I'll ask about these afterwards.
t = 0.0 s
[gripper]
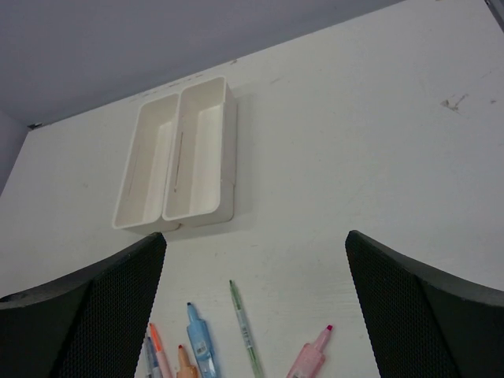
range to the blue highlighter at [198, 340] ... 41 cm
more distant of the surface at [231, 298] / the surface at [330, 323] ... The surface at [231, 298]
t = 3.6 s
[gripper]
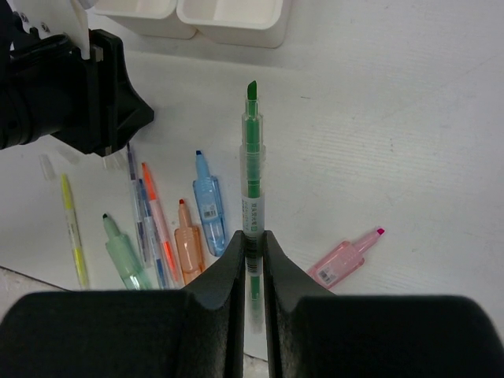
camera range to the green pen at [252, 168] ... 13 cm
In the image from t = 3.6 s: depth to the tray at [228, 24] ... 27 cm
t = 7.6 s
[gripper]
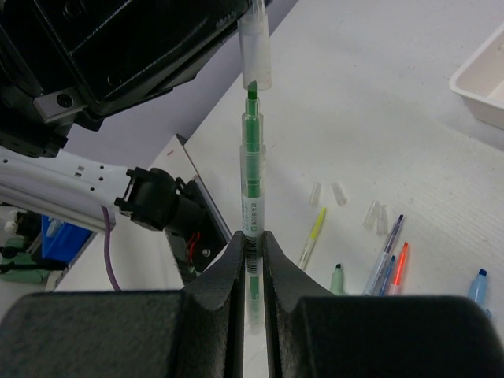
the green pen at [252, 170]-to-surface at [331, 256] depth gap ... 24 cm
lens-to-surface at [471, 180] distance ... 30 cm
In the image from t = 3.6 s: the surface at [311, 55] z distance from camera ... 31 cm
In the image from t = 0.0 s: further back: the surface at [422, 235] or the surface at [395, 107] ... The surface at [395, 107]
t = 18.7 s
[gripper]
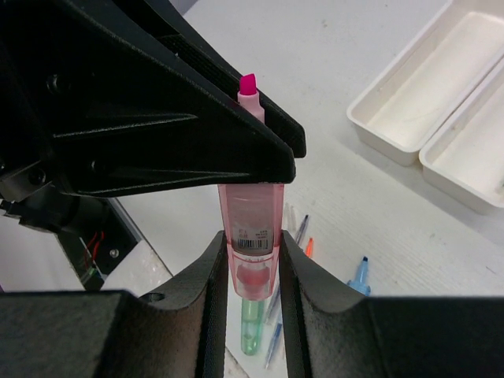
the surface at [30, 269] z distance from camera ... 53 cm
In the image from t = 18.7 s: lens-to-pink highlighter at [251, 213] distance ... 12 cm
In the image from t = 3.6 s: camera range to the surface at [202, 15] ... 31 cm
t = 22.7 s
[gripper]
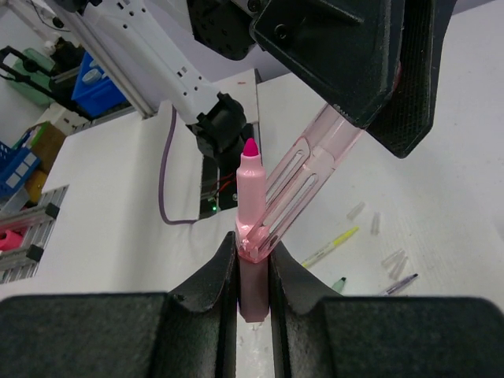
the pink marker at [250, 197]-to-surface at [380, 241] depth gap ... 31 cm
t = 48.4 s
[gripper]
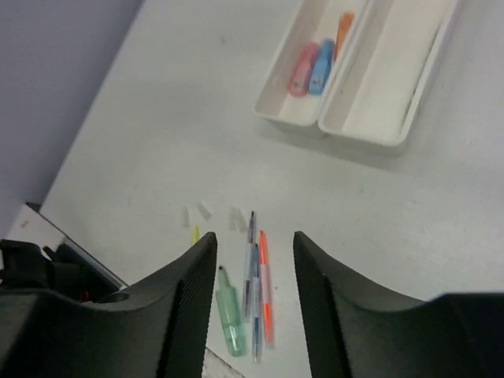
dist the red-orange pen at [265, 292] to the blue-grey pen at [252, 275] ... 3 cm
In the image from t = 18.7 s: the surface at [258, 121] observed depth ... 10 cm
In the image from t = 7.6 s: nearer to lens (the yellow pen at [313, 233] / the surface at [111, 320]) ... The surface at [111, 320]
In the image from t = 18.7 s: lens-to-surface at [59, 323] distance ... 3 cm
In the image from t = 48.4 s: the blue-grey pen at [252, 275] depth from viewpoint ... 41 cm
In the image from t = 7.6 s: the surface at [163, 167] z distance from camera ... 74 cm
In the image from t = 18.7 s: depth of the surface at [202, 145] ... 10 cm
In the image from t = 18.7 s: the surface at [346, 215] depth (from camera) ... 39 cm
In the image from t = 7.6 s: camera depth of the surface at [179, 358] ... 3 cm
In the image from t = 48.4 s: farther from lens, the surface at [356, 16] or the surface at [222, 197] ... The surface at [222, 197]
